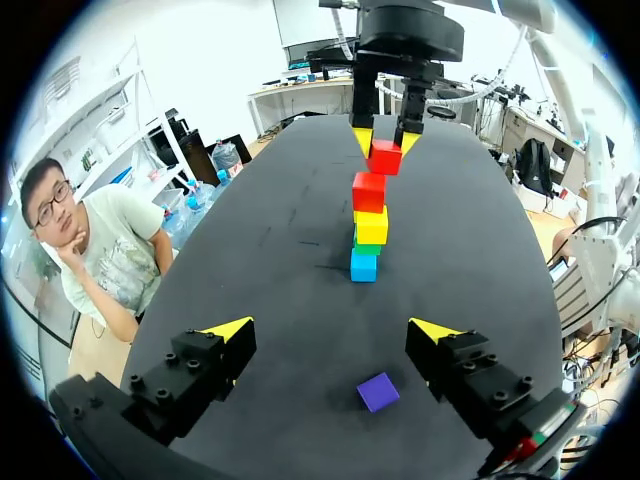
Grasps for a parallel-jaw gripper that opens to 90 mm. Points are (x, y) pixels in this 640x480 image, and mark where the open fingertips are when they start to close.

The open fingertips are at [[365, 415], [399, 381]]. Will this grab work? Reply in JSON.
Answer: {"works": true}

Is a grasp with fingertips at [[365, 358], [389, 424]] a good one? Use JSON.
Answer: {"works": true}

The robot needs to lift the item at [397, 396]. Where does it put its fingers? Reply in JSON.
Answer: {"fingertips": [[353, 404], [399, 379]]}

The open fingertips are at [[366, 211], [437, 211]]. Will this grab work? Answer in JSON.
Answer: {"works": false, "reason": "finger_hits_object"}

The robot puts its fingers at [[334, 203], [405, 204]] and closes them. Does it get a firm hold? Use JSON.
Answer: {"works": true}

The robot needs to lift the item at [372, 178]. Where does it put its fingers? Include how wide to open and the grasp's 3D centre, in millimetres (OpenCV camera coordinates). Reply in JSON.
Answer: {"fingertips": [[343, 210], [396, 210]], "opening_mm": 56, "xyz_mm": [42, -36, 214]}

